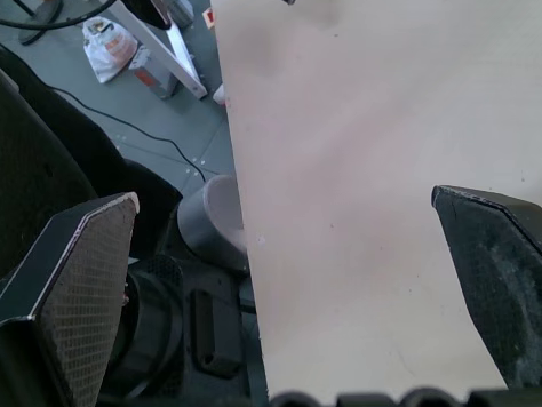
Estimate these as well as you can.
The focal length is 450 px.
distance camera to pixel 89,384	74 mm
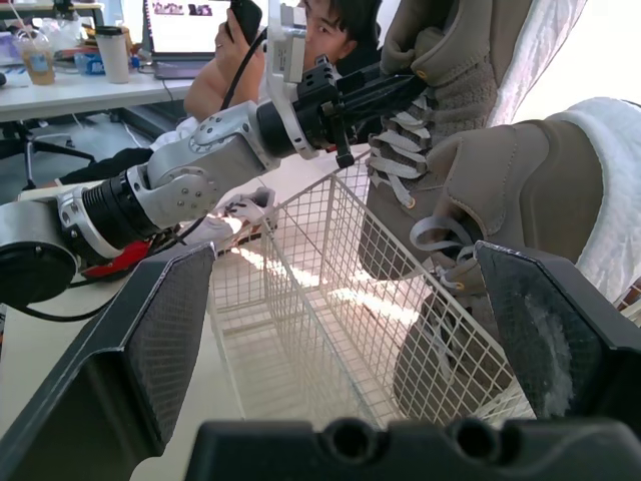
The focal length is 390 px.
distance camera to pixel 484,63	238 mm
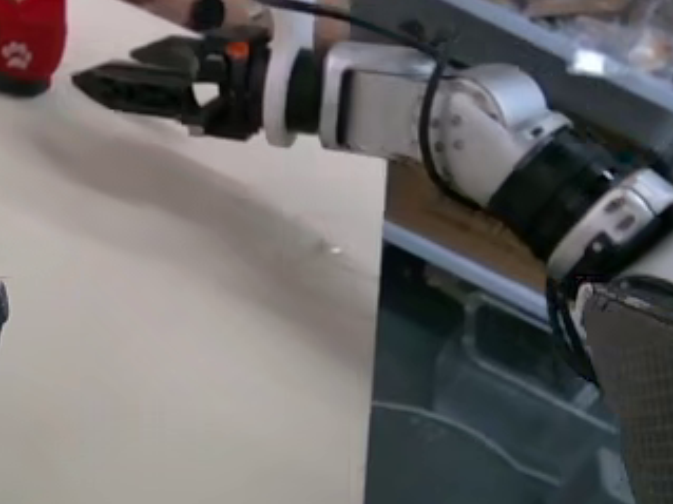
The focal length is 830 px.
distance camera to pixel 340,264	503 mm
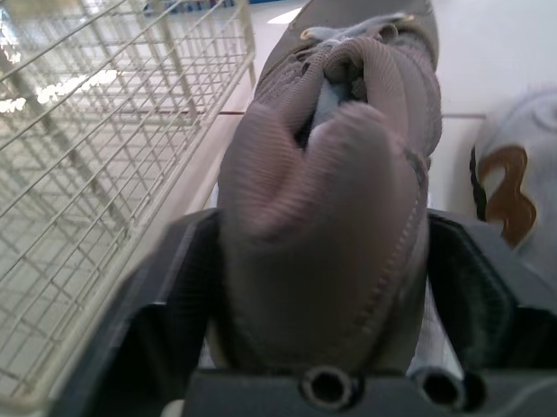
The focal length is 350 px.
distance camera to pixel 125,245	153 mm
